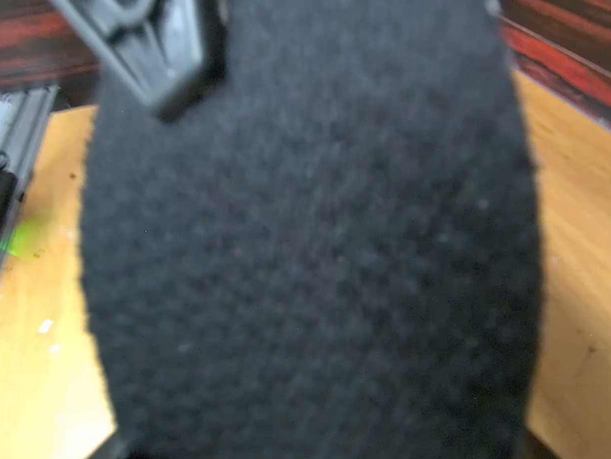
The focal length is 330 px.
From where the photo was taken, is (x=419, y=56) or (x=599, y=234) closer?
(x=419, y=56)

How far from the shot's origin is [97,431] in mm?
246

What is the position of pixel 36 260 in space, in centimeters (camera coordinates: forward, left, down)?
(34.4, 27.4, 2.8)

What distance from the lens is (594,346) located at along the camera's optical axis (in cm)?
26.2

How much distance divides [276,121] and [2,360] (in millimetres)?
359

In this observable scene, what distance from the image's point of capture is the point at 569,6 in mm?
443

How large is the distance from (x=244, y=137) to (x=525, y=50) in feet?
2.15

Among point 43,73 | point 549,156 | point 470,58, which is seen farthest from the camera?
point 43,73

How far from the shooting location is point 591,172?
37.8 cm

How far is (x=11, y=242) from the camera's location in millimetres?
360

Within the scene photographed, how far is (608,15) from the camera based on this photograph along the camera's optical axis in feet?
1.32

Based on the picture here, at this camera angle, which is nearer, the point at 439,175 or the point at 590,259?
the point at 439,175

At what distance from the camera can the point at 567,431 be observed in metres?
0.23

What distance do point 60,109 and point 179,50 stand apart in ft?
2.10

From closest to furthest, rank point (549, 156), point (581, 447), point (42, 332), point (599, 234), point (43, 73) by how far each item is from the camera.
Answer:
point (581, 447), point (42, 332), point (599, 234), point (549, 156), point (43, 73)

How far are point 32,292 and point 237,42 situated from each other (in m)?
0.38

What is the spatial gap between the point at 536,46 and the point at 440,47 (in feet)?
2.06

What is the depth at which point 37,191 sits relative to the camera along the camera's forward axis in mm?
407

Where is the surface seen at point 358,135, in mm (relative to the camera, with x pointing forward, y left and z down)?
(45, -7, -12)

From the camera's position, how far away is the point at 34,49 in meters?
0.52

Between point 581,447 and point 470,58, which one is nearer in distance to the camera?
point 470,58

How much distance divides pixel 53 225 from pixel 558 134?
617mm

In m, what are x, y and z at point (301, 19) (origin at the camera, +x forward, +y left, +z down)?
(0.044, 0.001, -0.027)
